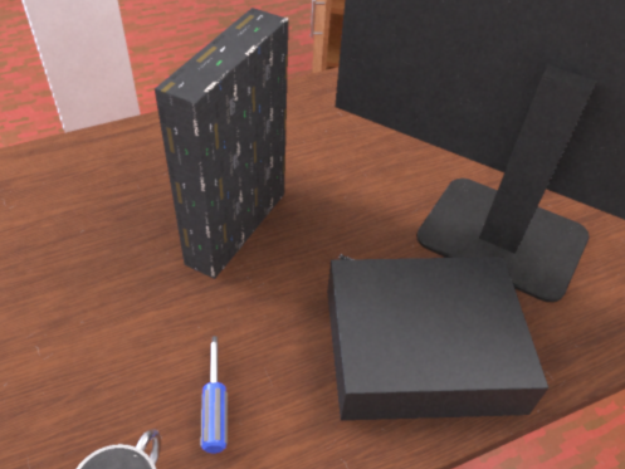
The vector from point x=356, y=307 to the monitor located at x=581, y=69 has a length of 36.8 cm.
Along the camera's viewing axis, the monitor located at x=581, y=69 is 71.8 cm out.
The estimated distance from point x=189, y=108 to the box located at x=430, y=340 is 37.5 cm.
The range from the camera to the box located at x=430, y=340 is 71.9 cm.
